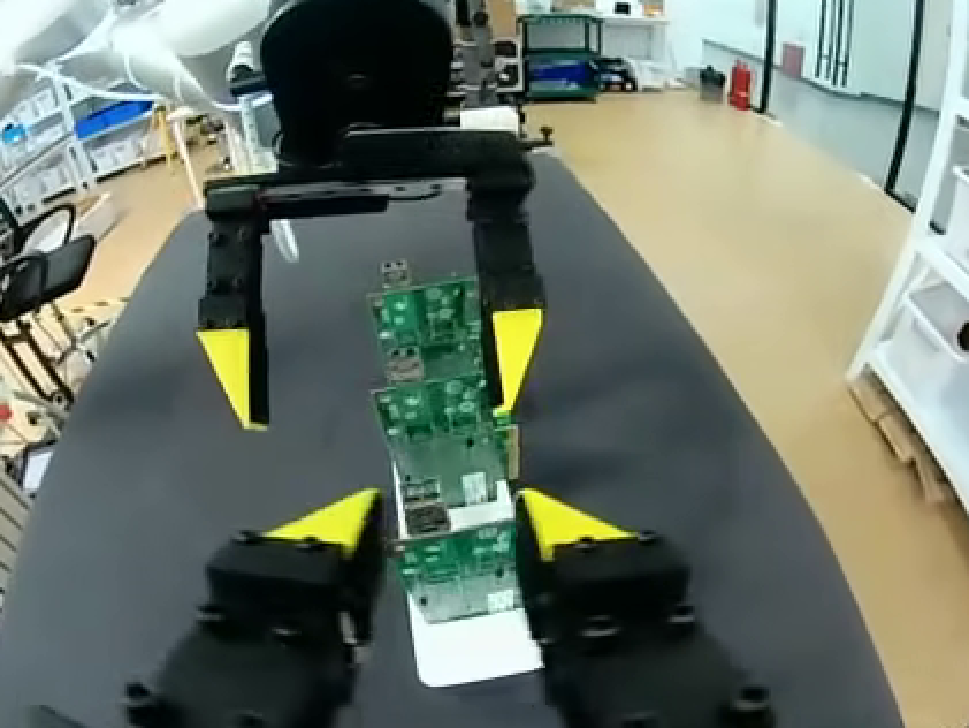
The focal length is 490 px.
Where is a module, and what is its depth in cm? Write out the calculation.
Location: (454, 450)
Edges: (387, 445), (514, 428)
Size in pixels = √((514 − 387)² + (445 − 428)²) = 128 px
Actual size ≈ 6.8 cm
Depth = focal length × actual size ÷ size in pixels = 490 × 6.8 ÷ 128 = 26.0 cm
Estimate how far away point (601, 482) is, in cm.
32.6
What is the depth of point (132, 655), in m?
0.224
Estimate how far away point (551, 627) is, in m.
0.068
